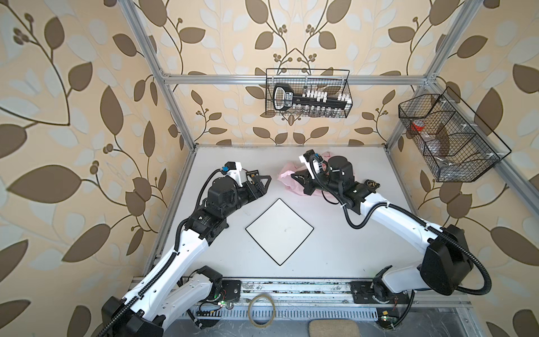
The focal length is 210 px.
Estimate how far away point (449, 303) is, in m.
0.743
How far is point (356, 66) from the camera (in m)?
0.902
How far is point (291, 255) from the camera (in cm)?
83.1
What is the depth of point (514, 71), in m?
0.606
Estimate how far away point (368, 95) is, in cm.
100.4
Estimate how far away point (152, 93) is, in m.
0.900
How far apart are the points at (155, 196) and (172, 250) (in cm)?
55.6
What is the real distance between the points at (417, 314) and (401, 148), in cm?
79.3
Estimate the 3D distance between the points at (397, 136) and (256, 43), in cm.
90.5
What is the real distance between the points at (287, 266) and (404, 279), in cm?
40.3
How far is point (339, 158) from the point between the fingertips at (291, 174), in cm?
20.6
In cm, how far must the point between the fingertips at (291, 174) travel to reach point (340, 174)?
21.5
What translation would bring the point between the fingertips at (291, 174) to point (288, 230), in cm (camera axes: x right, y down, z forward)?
-0.6, 24.5, 12.5
